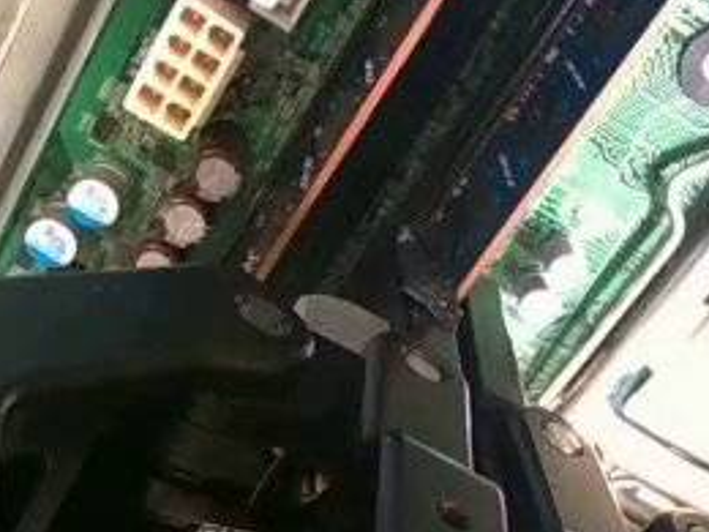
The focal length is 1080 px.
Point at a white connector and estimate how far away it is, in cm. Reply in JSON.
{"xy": [197, 47], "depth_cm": 14.8}
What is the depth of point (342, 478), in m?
0.10
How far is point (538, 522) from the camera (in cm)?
11.2
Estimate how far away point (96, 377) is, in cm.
9.2
